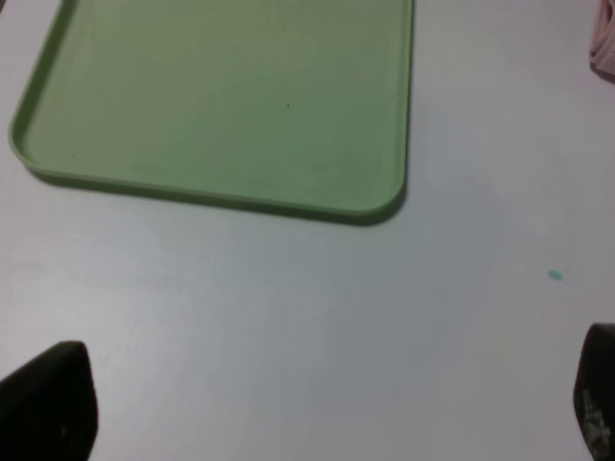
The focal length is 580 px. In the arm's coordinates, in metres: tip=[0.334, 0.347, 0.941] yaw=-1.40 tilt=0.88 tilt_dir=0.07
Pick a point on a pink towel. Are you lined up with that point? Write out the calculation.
Pink towel: pixel (599, 60)
Spot straight below the gripper: below the image
Gap right in the image ≈ 0.228 m
Gap up in the image ≈ 0.276 m
Image right, in the arm's axes = (cos(yaw), sin(yaw)) = (cos(-1.40), sin(-1.40)) = (0.170, -0.985)
Image up, in the arm's axes = (-sin(yaw), cos(yaw)) = (0.985, 0.170)
Move = gap right × image right + gap up × image up = 0.228 × (0.170, -0.985) + 0.276 × (0.985, 0.170) = (0.311, -0.178) m
Goal = tip + move = (0.334, 0.347) + (0.311, -0.178) = (0.645, 0.169) m
Distance to move = √(0.311² + (-0.178)²) = 0.358 m
Lined up (within 0.02 m)? 0.358 ≥ 0.02, so no
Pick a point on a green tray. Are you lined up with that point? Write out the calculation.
Green tray: pixel (267, 105)
Spot straight below the gripper: below the image
Gap right in the image ≈ -0.011 m
Gap up in the image ≈ 0.227 m
Image right, in the arm's axes = (cos(yaw), sin(yaw)) = (cos(-1.40), sin(-1.40)) = (0.170, -0.985)
Image up, in the arm's axes = (-sin(yaw), cos(yaw)) = (0.985, 0.170)
Move = gap right × image right + gap up × image up = -0.011 × (0.170, -0.985) + 0.227 × (0.985, 0.170) = (0.222, 0.049) m
Goal = tip + move = (0.334, 0.347) + (0.222, 0.049) = (0.556, 0.396) m
Distance to move = √(0.222² + 0.049²) = 0.227 m
Lined up (within 0.02 m)? 0.227 ≥ 0.02, so no
